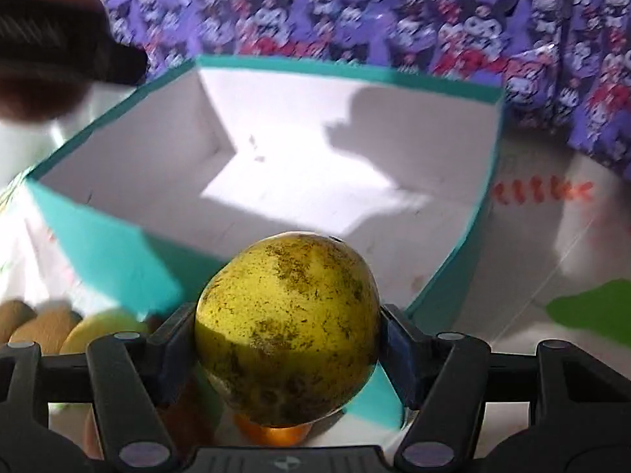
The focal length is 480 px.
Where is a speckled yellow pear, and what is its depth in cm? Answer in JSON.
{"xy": [287, 338], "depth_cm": 11.2}
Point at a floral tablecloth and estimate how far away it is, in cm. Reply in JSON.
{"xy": [597, 267], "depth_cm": 29.8}
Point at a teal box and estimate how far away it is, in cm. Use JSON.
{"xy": [106, 241], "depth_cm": 27.7}
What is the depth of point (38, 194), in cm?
30.6
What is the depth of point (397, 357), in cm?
10.8
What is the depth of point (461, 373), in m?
0.08
